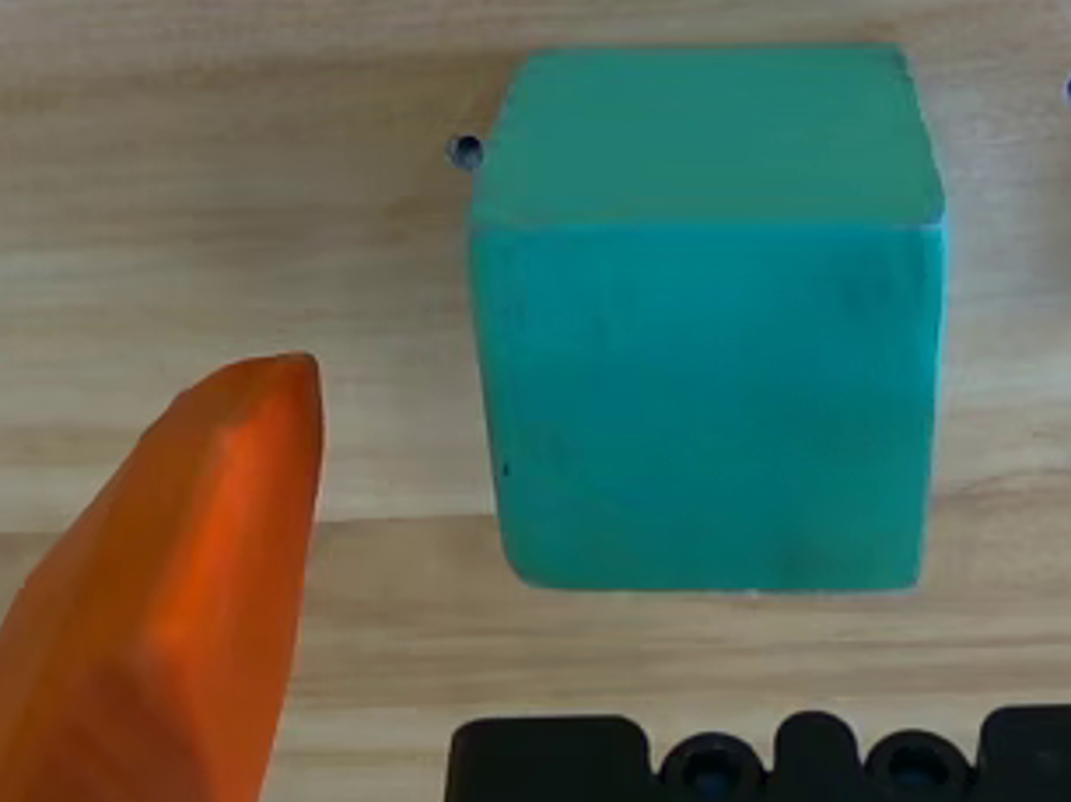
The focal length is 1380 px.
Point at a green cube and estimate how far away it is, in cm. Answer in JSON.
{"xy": [712, 313], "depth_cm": 11.5}
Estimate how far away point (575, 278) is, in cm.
11.5
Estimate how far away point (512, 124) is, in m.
0.131
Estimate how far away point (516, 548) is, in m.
0.130
